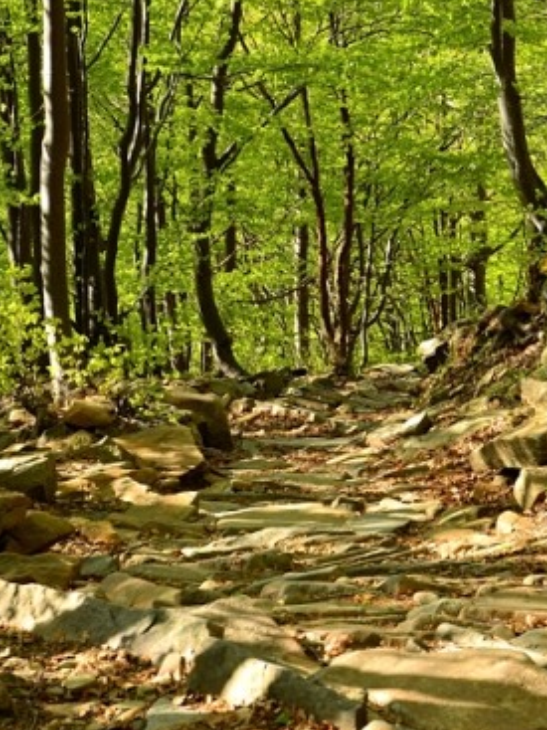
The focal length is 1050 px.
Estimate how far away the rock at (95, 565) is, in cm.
714.1
